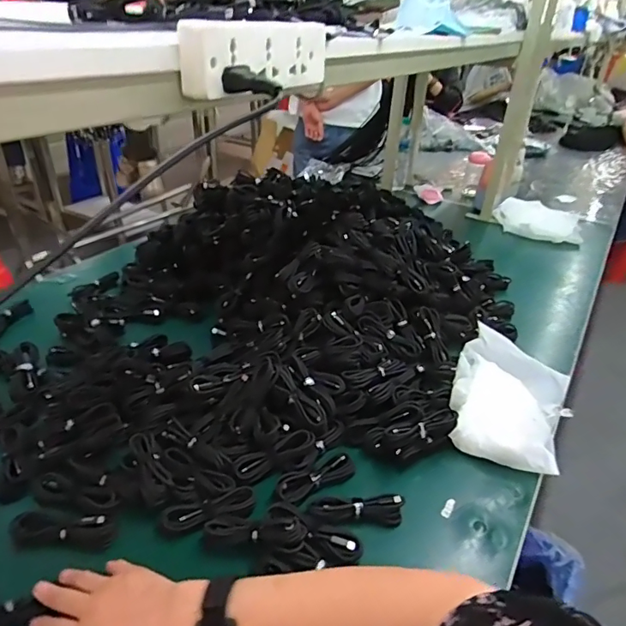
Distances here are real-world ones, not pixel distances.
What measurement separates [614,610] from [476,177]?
138.5cm

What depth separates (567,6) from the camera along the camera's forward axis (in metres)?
1.54

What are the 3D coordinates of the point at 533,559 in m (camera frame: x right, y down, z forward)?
(0.496, 0.554, 1.085)

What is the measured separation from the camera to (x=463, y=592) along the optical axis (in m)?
0.34

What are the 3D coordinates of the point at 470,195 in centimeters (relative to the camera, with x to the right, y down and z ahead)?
(50.5, -37.8, 155.1)

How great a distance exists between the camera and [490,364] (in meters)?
0.78

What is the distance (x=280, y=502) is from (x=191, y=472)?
0.390 ft

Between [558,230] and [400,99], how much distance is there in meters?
0.59

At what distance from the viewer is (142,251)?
1.04 m

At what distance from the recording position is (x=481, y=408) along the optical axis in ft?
2.24

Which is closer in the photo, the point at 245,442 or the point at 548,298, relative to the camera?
the point at 245,442

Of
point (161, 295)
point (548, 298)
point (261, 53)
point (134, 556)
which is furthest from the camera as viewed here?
point (548, 298)

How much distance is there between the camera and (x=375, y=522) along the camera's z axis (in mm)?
564

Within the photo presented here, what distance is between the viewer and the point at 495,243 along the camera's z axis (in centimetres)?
140.2

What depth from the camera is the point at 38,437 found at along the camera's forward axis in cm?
64.4

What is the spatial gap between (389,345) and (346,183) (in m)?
0.95

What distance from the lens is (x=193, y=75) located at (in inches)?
14.21

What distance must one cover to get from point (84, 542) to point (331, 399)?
33.9cm

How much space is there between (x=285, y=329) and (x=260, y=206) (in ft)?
0.86

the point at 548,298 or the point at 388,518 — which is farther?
the point at 548,298

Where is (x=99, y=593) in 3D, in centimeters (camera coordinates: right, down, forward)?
(-18.8, 24.6, 42.4)

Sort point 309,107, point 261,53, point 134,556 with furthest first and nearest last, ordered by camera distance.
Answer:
point 309,107 → point 134,556 → point 261,53

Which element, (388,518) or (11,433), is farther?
(11,433)
